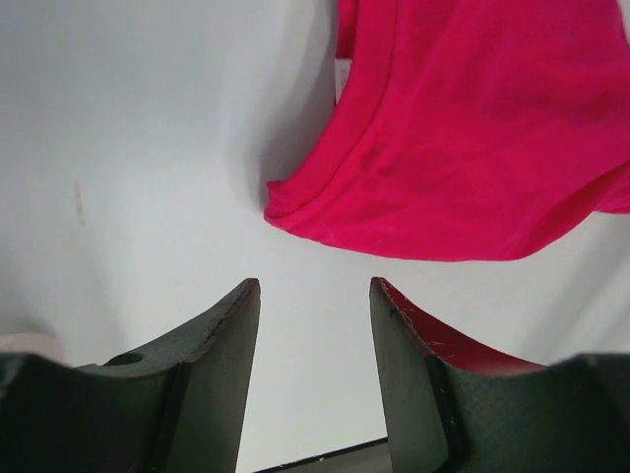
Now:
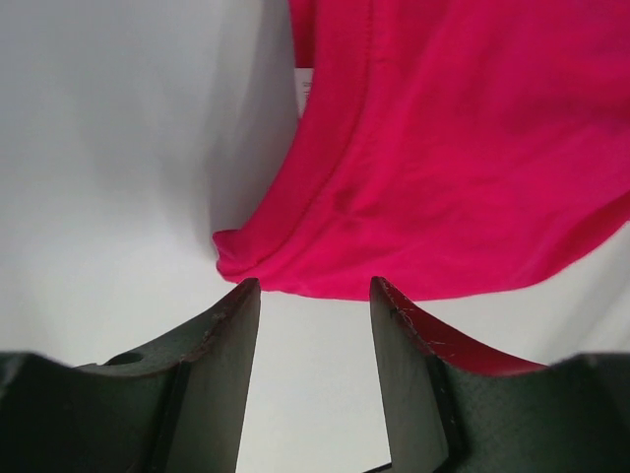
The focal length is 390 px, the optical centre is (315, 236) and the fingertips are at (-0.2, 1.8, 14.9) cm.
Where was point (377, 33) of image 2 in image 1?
[399, 33]
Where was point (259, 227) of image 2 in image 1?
[300, 180]
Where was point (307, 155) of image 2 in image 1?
[341, 124]
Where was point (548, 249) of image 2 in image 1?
[531, 226]
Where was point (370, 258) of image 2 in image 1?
[385, 213]
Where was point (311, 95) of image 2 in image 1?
[348, 79]
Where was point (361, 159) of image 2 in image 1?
[381, 130]
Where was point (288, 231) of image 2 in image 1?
[323, 181]
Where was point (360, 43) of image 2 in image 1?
[387, 40]
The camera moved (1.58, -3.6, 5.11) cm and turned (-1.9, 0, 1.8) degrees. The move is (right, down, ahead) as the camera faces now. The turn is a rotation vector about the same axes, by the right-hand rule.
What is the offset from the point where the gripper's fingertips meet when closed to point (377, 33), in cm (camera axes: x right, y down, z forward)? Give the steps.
Match in image 1: (399, 33)
Lens distortion: small
Without the rotation = (399, 33) rotated by (1.9, 0, -1.8) degrees = (394, 14)
Disparity in y = 14 - 33 = -19 px
Pixels from centre = 14 - 236 = -222 px
Depth = (focal length · move down - pixels from centre · move ahead) / disparity = (390 · (-3.6) - (-222) · 5.11) / (-19) = (-1404 - (-1134.42)) / (-19) = -269.58 / (-19) = 14.2 cm
Right of the camera = (x - centre x) · depth / focal length = (377 - 315) · 14.2 / 390 = 2.3 cm
Down from the camera = (y - centre y) · depth / focal length = (33 - 236) · 14.2 / 390 = -7.4 cm
From the fingertips = (right, down, depth) - fingertips = (2.3, -7.4, 14.2) - (-0.2, 1.8, 14.9) = (2.5, -9.2, -0.7) cm
If I closed now, would that point be between the fingertips? no
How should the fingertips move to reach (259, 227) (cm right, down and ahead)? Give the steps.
Match in image 1: (300, 180)
Lens distortion: small
Without the rotation = (300, 180) rotated by (1.9, 0, -1.8) degrees = (298, 167)
Disparity in y = 167 - 227 = -60 px
Pixels from centre = 167 - 236 = -69 px
Depth = (focal length · move down - pixels from centre · move ahead) / disparity = (390 · (-3.6) - (-69) · 5.11) / (-60) = (-1404 - (-352.59)) / (-60) = -1051.41 / (-60) = 17.5 cm
Right of the camera = (x - centre x) · depth / focal length = (259 - 315) · 17.5 / 390 = -2.5 cm
Down from the camera = (y - centre y) · depth / focal length = (227 - 236) · 17.5 / 390 = -0.4 cm
From the fingertips = (right, down, depth) - fingertips = (-2.5, -0.4, 17.5) - (-0.2, 1.8, 14.9) = (-2.3, -2.2, 2.6) cm
If I closed now, would that point be between the fingertips? no
